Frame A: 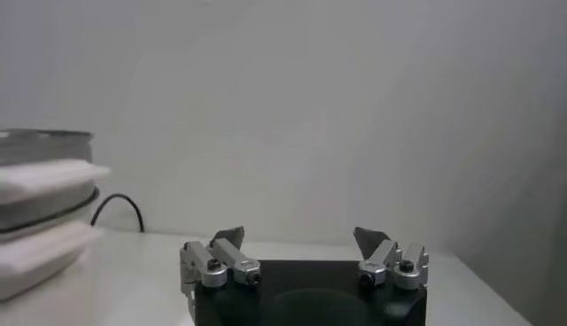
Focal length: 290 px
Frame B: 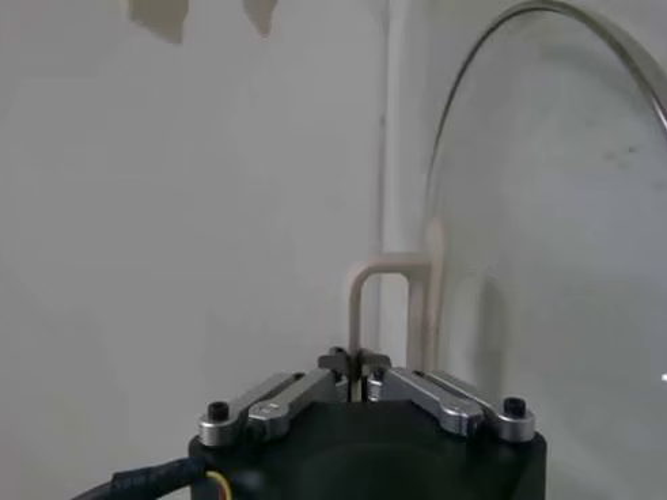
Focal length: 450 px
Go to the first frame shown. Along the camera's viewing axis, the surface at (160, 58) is 22 in out.
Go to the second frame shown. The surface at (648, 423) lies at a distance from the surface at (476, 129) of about 7 in.
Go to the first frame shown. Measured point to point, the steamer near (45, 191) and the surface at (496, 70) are 26 in apart.
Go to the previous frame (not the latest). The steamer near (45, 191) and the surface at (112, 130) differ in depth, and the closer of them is the steamer near (45, 191).
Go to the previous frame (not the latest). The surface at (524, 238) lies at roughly 22 in from the camera.
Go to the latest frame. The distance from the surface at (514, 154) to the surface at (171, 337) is 22 in.
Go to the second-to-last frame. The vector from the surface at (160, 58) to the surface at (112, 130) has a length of 7 in.
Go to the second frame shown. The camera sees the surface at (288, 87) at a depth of 23 in.
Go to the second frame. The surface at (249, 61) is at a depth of 22 in.
